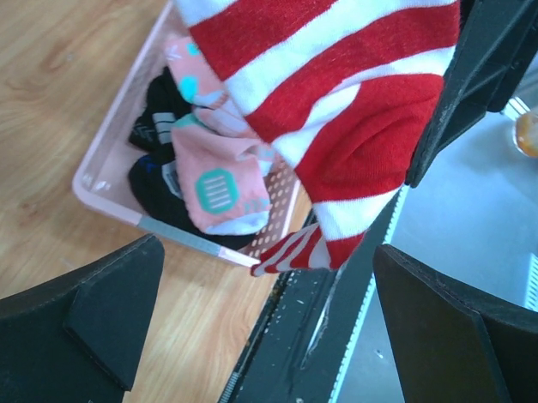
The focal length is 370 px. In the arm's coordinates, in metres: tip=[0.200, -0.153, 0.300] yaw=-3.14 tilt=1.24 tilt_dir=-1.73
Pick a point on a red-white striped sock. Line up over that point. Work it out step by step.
Red-white striped sock: at (328, 59)
Going straight down, the gripper lands at: (155, 294)
Error right in the image ≈ -0.004 m
Error up in the image ≈ 0.050 m
Image right, in the arm's axes = (cos(yaw), sin(yaw)) = (cos(-3.14), sin(-3.14)) = (-1.000, -0.002)
Image up, in the arm's axes = (-sin(yaw), cos(yaw)) = (0.002, -1.000)
Move = error right × image right + error up × image up = -0.004 × (-1.000, -0.002) + 0.050 × (0.002, -1.000) = (0.004, -0.050) m
Goal = tip + move = (0.200, -0.153) + (0.004, -0.050) = (0.204, -0.203) m
Length of the move = √(0.004² + (-0.050)²) = 0.050 m
Lined up to begin with (within 0.02 m)? 0.050 ≥ 0.02, so no
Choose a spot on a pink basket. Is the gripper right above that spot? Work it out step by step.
Pink basket: at (100, 183)
Going straight down, the gripper lands at: (155, 294)
Error right in the image ≈ -0.072 m
Error up in the image ≈ 0.112 m
Image right, in the arm's axes = (cos(yaw), sin(yaw)) = (cos(-3.14), sin(-3.14)) = (-1.000, -0.002)
Image up, in the arm's axes = (-sin(yaw), cos(yaw)) = (0.002, -1.000)
Move = error right × image right + error up × image up = -0.072 × (-1.000, -0.002) + 0.112 × (0.002, -1.000) = (0.072, -0.112) m
Goal = tip + move = (0.200, -0.153) + (0.072, -0.112) = (0.272, -0.265) m
Length of the move = √(0.072² + (-0.112)²) = 0.133 m
Lined up (within 0.02 m)? 0.133 ≥ 0.02, so no
